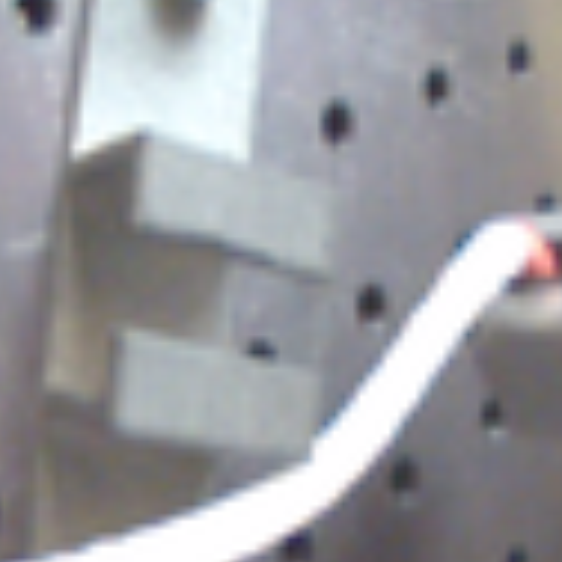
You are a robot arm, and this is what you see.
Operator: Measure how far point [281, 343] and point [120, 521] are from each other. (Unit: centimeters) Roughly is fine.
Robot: 4 cm
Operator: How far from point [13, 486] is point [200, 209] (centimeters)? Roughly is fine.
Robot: 4 cm
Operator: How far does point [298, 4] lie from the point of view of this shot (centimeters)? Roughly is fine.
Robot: 16 cm
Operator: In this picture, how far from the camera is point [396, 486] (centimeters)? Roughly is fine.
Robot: 18 cm
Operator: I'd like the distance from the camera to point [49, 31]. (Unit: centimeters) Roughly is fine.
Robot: 13 cm
